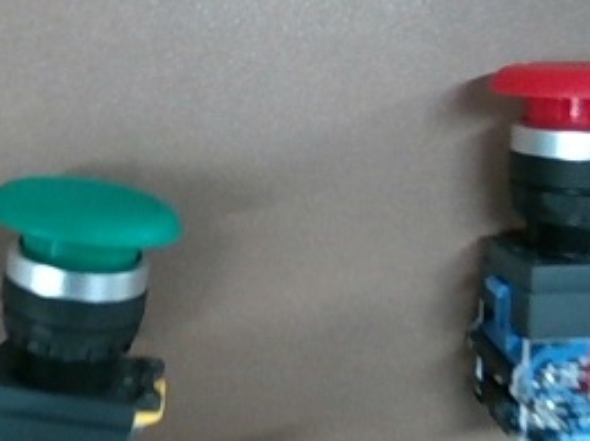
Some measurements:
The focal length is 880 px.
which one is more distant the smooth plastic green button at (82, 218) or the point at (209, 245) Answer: point at (209, 245)
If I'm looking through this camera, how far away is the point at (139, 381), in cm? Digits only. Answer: 18.4
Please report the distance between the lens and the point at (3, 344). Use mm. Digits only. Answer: 185
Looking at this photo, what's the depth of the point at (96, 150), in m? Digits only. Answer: 0.188
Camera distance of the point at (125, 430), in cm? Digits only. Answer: 17.2
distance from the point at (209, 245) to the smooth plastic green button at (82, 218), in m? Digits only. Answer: 0.037
